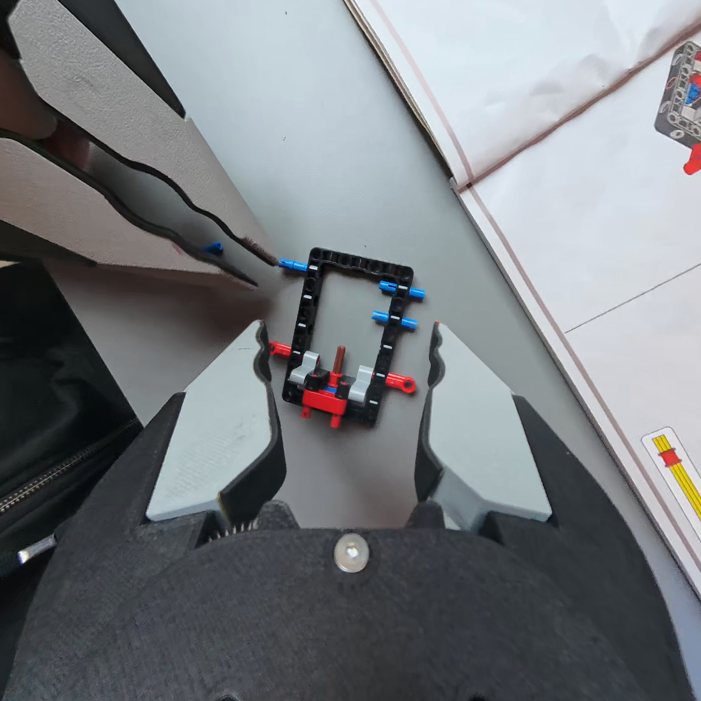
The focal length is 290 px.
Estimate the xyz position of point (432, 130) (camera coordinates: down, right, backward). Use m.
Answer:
(-0.099, 0.037, -0.132)

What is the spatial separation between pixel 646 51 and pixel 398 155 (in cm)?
10.0

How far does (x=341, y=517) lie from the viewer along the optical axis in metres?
0.188

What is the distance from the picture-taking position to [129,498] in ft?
0.201

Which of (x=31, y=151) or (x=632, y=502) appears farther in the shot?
(x=632, y=502)

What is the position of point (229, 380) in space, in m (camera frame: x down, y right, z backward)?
(0.010, -0.039, -0.094)

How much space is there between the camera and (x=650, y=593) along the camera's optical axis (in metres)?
0.049

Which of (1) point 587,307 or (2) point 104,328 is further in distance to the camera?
(2) point 104,328

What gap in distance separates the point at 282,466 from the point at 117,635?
0.038 m

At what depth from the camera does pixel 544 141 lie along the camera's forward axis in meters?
0.132

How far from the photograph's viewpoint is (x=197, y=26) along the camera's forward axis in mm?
156

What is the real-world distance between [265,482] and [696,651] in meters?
0.260

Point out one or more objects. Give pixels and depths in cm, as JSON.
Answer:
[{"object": "short brown axle", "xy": [338, 358], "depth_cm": 16.2}, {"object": "zip", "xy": [49, 474], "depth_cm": 19.9}, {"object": "single blue pin", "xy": [292, 264], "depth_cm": 16.1}, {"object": "grey bench", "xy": [341, 152], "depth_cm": 15.3}, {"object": "red block", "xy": [324, 402], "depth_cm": 16.0}]

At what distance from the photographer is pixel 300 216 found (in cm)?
16.2

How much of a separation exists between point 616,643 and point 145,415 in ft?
0.796

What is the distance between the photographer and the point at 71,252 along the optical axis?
0.105 meters

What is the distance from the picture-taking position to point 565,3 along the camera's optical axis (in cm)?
12.0

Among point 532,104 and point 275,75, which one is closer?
point 532,104
